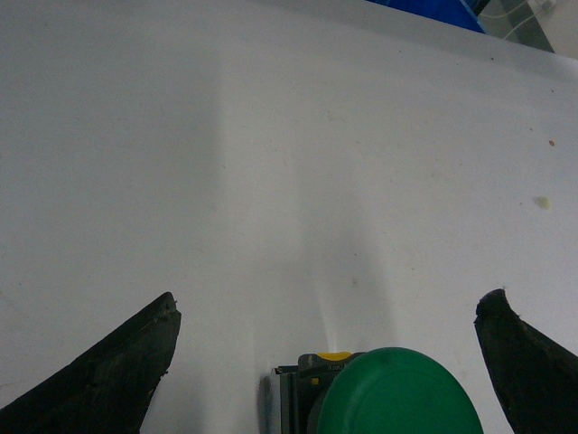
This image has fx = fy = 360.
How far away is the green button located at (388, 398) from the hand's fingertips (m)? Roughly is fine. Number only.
0.03
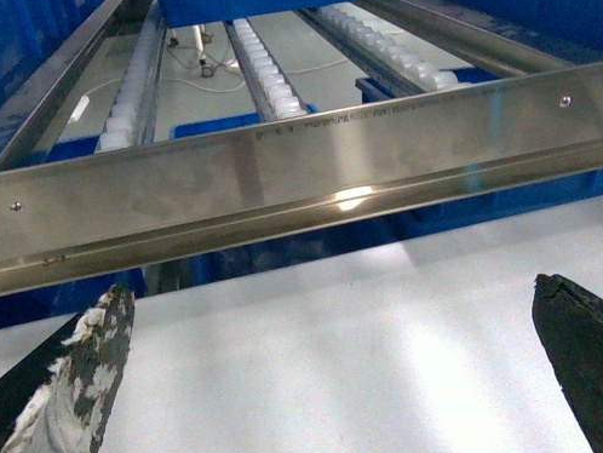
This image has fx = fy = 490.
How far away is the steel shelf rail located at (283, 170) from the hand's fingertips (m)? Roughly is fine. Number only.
0.25
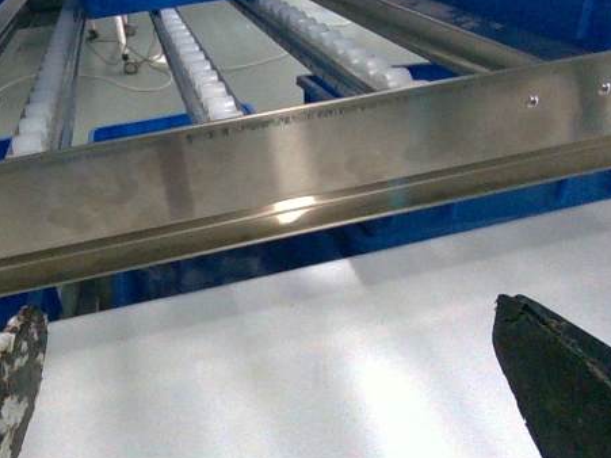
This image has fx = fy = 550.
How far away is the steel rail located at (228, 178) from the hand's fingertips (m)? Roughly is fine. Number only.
0.26
